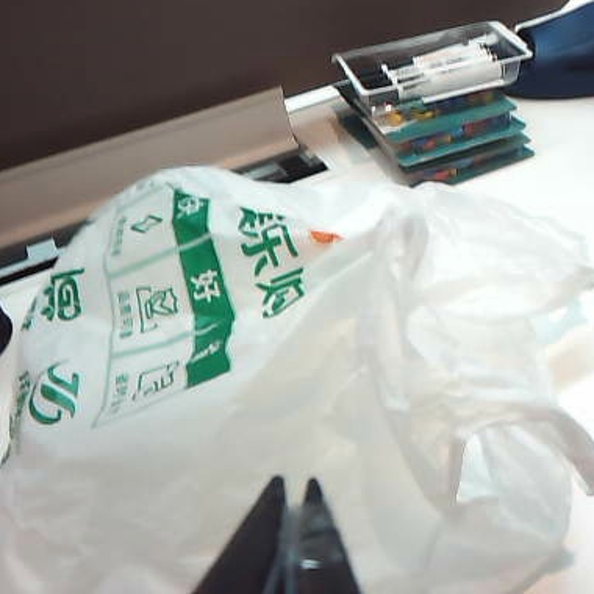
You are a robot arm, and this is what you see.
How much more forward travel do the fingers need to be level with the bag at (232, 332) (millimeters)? 199 millimeters
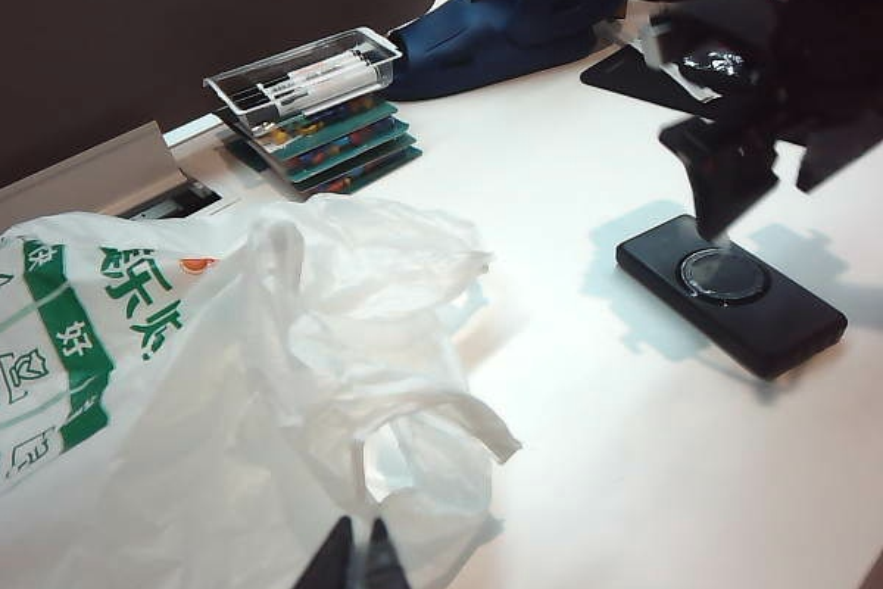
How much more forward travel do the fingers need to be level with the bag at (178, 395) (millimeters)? 152 millimeters
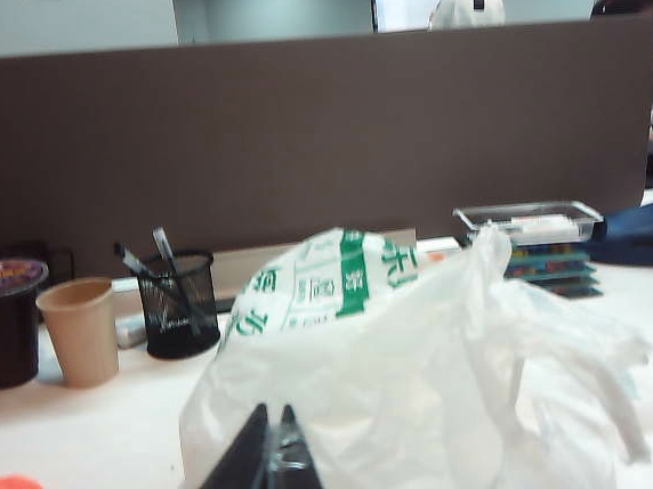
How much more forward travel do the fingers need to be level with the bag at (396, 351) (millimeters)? 186 millimeters
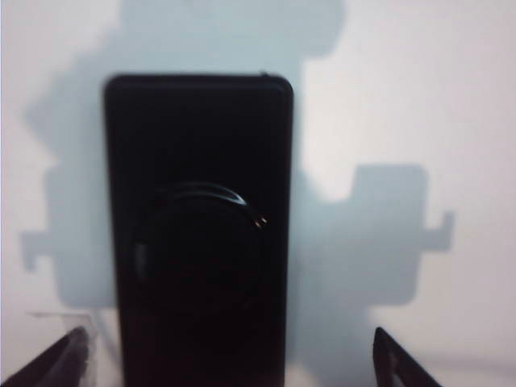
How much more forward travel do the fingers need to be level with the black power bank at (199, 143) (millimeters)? 61 millimeters
